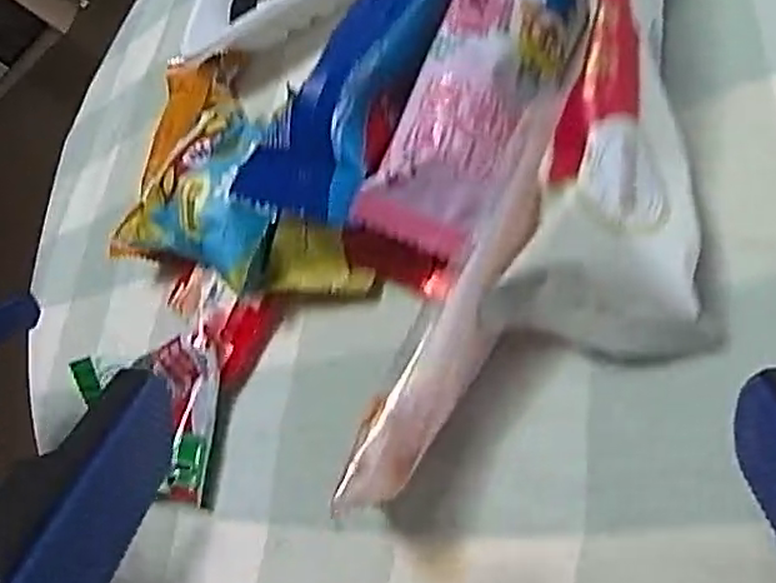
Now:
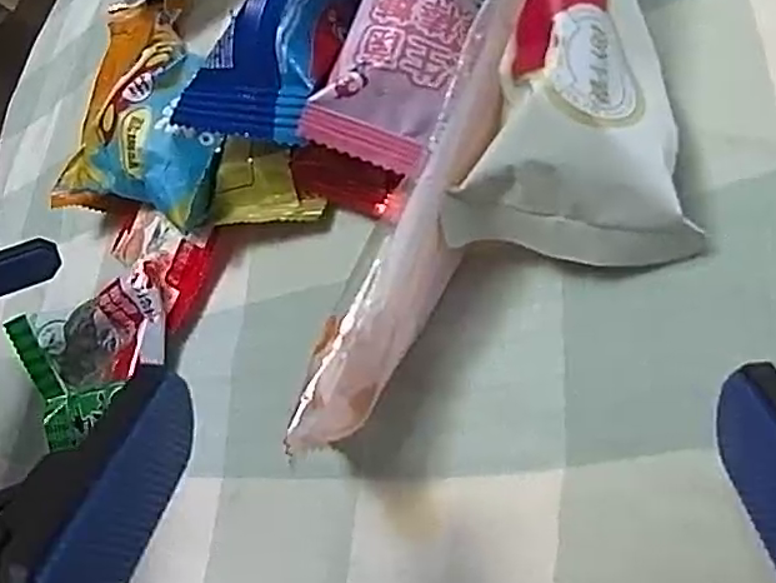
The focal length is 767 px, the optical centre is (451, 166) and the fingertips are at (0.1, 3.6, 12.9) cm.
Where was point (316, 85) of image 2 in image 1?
[368, 171]
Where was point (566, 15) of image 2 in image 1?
[600, 127]
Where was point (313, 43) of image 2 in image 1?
[365, 129]
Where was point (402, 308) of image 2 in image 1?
[443, 386]
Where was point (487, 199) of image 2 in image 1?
[523, 292]
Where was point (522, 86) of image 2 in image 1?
[558, 193]
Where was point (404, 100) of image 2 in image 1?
[450, 188]
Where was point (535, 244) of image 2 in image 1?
[565, 332]
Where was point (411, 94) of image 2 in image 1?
[457, 183]
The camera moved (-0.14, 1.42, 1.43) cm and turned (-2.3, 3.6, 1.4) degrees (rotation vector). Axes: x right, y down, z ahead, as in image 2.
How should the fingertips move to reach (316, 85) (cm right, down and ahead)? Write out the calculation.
Match in image 1: (368, 171)
Lens distortion: small
With the camera's turn undone = (368, 171) rotated by (2.3, -3.6, -1.4) degrees = (319, 143)
Disparity in y = 143 - 85 = 58 px
Pixels from centre = 143 - 166 = -23 px
Depth = (focal length * move down - pixels from centre * move ahead) / disparity = (767 * 1.42 - (-23) * 1.43) / 58 = (1089.14 - (-32.89)) / 58 = 1122.03 / 58 = 19.3 cm
Right of the camera = (x - centre x) * depth / focal length = (316 - 451) * 19.3 / 767 = -3.4 cm
Down from the camera = (y - centre y) * depth / focal length = (85 - 166) * 19.3 / 767 = -2.0 cm
Offset = (right, down, depth) - fingertips = (-3.4, -2.0, 19.3) - (0.1, 3.6, 12.9) = (-3.5, -5.6, 6.4) cm
Would the fingertips close on that exact spot? no
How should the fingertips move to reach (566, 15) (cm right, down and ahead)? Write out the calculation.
Match in image 1: (600, 127)
Lens distortion: small
With the camera's turn undone = (600, 127) rotated by (2.3, -3.6, -1.4) degrees = (550, 94)
Disparity in y = 94 - 15 = 79 px
Pixels from centre = 94 - 166 = -72 px
Depth = (focal length * move down - pixels from centre * move ahead) / disparity = (767 * 1.42 - (-72) * 1.43) / 79 = (1089.14 - (-102.96)) / 79 = 1192.1 / 79 = 15.1 cm
Right of the camera = (x - centre x) * depth / focal length = (566 - 451) * 15.1 / 767 = 2.3 cm
Down from the camera = (y - centre y) * depth / focal length = (15 - 166) * 15.1 / 767 = -3.0 cm
Offset = (right, down, depth) - fingertips = (2.3, -3.0, 15.1) - (0.1, 3.6, 12.9) = (2.2, -6.6, 2.2) cm
Would the fingertips close on that exact spot? no
